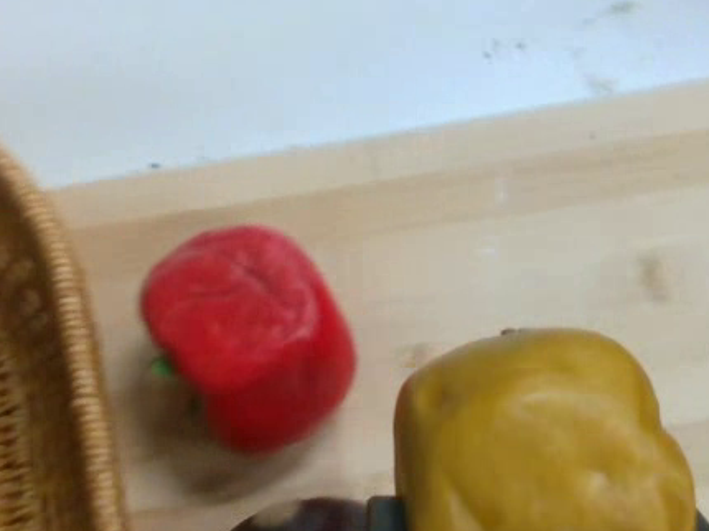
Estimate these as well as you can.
**Question:** With x counting up from the image's left edge, would assigning the yellow pepper at (548, 508)'s x to the red pepper at (248, 333) by mistake give an x that is too large or too small? Return JSON.
**Answer:** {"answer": "too large"}

**Question:** Looking from the camera, where would a wedge on the red pepper at (248, 333) stop it from drifting sideways into the yellow pepper at (548, 508), left or right? Return JSON.
**Answer:** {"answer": "right"}

**Question:** If the camera's far clipping plane were pulled steadily inward, which of the yellow pepper at (548, 508) or the red pepper at (248, 333) would get clipped first? Return JSON.
**Answer:** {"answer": "the red pepper"}

**Question:** With a dark bar growing down from the image's top, would the red pepper at (248, 333) stay uncovered longer than the yellow pepper at (548, 508)? Return JSON.
**Answer:** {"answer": "no"}

